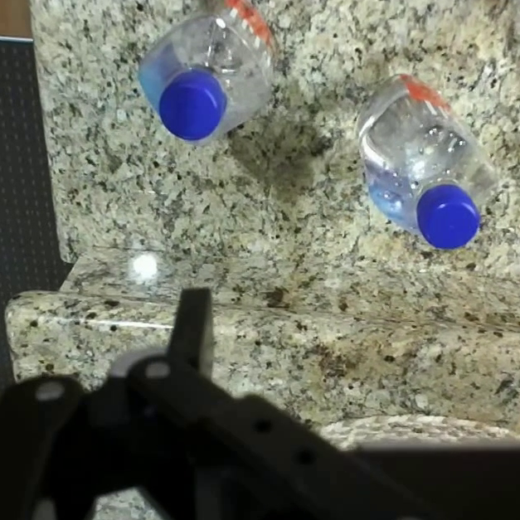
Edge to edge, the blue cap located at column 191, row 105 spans 33 millimeters.
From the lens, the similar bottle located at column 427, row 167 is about 335 millimeters away.
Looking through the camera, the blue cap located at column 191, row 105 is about 289 millimeters away.
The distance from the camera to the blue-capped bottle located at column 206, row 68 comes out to 309 millimeters.
